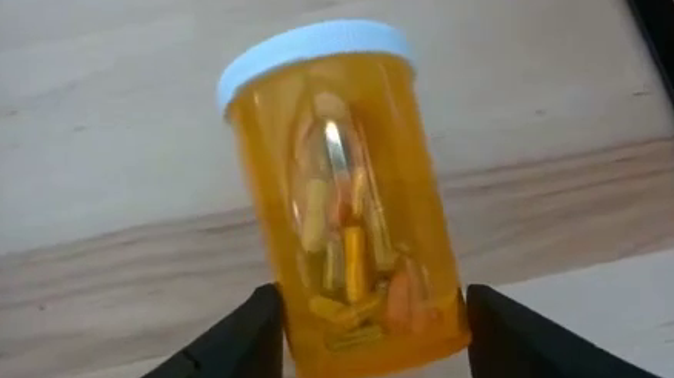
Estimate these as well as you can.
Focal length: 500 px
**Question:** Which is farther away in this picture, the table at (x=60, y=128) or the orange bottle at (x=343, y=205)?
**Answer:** table

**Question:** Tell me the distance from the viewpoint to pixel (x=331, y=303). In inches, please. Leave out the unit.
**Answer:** 3.7

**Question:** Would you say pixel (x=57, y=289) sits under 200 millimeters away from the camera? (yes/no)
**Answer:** yes

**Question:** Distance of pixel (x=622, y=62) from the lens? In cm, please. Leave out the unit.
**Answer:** 14.0

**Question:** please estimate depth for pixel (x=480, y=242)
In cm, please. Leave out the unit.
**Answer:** 12.9

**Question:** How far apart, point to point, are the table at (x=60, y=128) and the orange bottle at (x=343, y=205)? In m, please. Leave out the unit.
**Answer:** 0.096

